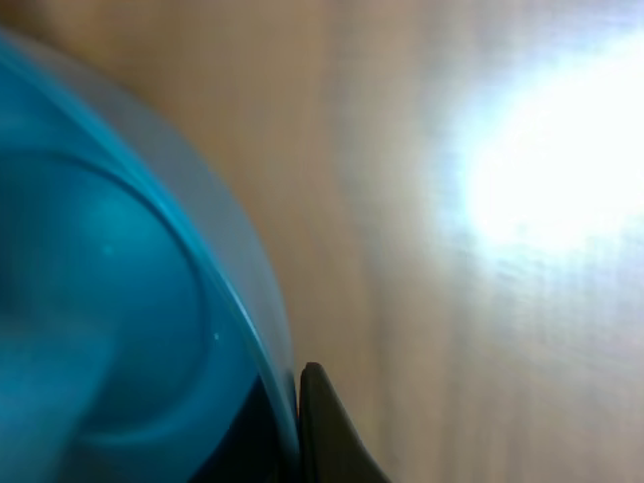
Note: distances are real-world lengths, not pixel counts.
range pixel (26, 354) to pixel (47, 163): 0.062 metres
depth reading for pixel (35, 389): 0.132 metres
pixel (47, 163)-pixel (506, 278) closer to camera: Pixel (47, 163)
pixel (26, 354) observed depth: 0.130 metres
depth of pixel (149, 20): 0.103 metres
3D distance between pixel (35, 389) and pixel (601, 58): 0.188 metres
